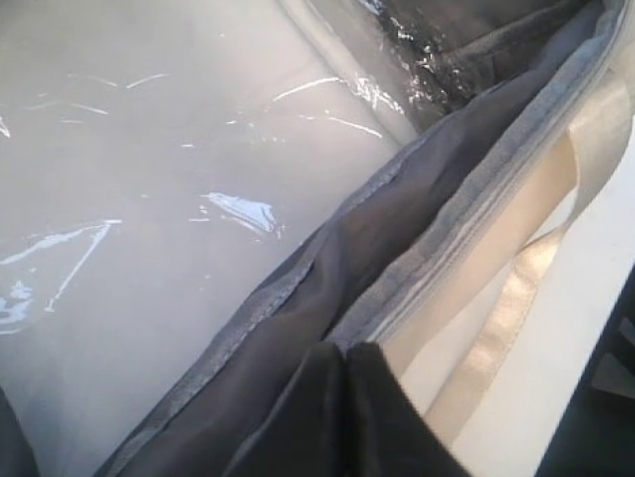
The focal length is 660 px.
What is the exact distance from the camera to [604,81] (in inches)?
10.36

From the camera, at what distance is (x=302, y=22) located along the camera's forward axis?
12.78 inches

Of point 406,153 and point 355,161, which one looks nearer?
point 406,153

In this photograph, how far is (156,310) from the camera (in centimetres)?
27.7

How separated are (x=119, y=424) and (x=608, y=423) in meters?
0.443

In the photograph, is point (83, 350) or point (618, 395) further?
point (618, 395)

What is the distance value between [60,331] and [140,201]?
6.1 centimetres

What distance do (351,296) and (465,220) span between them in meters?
0.047

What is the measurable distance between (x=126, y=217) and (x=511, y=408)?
0.227 metres

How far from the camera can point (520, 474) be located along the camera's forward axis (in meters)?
0.358

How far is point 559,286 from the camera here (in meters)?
0.404

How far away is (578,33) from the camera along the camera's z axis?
0.257 meters

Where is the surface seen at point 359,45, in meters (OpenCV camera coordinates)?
(0.021, -0.098, 0.333)

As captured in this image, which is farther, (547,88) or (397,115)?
(397,115)

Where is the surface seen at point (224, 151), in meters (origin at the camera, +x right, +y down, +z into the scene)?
(-0.042, -0.040, 0.303)

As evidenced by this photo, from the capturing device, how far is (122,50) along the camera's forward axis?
29.5cm

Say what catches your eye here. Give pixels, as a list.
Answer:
- clear plastic sheet [106,163]

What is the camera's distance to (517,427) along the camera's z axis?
364 millimetres
